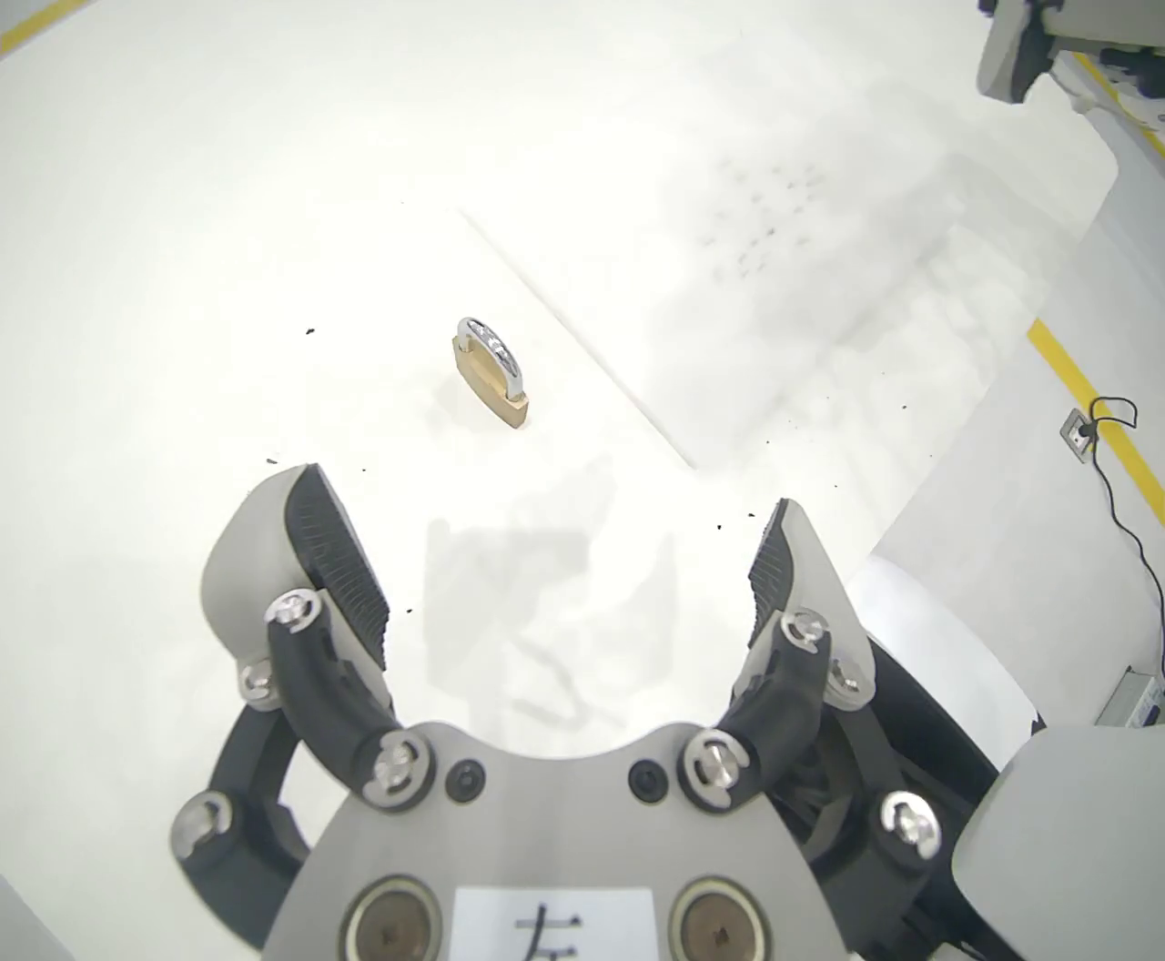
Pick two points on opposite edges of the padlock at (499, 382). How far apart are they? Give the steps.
Physical span ≈ 5.1 cm
Edges: (458, 326), (525, 416)
Span in the image = √((525 − 458)² + (416 − 326)²) = 112 px
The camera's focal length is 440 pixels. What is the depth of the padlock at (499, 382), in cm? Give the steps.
Distance from the camera = focal length × physical span ÷ span in the image = 440 × 5.1 ÷ 112 = 20.0 cm
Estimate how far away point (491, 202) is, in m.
0.243
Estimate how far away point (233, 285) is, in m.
0.216
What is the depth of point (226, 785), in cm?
6.7
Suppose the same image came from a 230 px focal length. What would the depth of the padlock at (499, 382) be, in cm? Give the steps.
Distance from the camera = focal length × physical span ÷ span in the image = 230 × 5.1 ÷ 112 = 10.5 cm
